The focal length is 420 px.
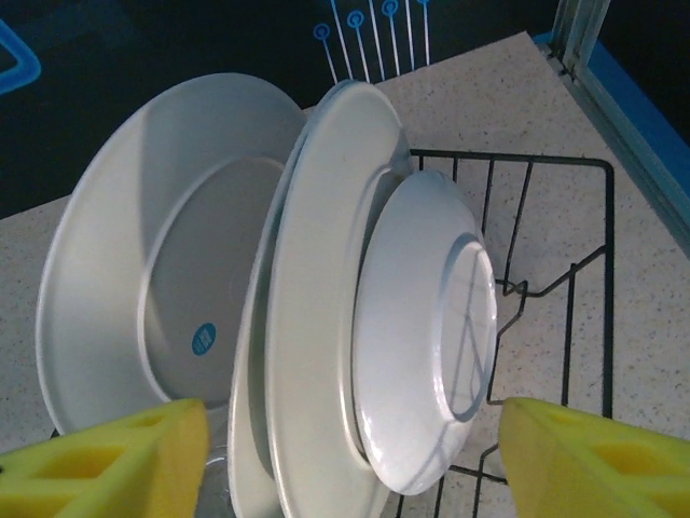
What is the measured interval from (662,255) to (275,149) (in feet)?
1.089

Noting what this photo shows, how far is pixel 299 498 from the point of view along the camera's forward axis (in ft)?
0.500

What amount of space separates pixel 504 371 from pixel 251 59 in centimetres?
39.1

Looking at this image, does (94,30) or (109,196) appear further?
(94,30)

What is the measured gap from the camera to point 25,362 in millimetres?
442

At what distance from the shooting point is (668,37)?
384 mm

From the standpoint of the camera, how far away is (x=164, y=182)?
19.4 centimetres

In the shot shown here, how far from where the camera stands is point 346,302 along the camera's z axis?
18.3 centimetres

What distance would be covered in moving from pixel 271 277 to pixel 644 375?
0.323 metres

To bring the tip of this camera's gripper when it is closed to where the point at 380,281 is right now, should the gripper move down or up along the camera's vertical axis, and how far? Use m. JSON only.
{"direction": "up", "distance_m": 0.026}

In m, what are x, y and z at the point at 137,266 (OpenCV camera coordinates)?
(-0.094, 0.001, 0.188)

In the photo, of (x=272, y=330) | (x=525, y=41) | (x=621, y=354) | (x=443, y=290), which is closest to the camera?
(x=272, y=330)

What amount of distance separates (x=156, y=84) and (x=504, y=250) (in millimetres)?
389

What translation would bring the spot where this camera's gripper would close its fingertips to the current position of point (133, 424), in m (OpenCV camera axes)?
(-0.041, -0.005, -0.016)

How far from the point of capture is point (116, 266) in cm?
18.0

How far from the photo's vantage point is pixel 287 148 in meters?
0.288

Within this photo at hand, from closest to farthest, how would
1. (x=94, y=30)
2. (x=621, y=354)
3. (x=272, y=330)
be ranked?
1. (x=272, y=330)
2. (x=621, y=354)
3. (x=94, y=30)

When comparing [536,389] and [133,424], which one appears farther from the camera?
[536,389]

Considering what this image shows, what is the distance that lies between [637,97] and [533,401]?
0.490 metres

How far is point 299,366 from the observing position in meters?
0.152

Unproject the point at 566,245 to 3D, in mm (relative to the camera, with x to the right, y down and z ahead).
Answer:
(197, -16, 376)

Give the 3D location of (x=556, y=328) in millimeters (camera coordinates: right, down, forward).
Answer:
(174, 54, 348)

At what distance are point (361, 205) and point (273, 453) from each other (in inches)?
4.32

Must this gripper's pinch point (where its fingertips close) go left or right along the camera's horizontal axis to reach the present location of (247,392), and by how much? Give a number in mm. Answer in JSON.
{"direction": "left", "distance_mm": 33}

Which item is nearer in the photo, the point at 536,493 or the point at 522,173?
the point at 536,493

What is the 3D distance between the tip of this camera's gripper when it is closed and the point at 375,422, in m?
0.109

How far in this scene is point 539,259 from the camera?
1.233ft
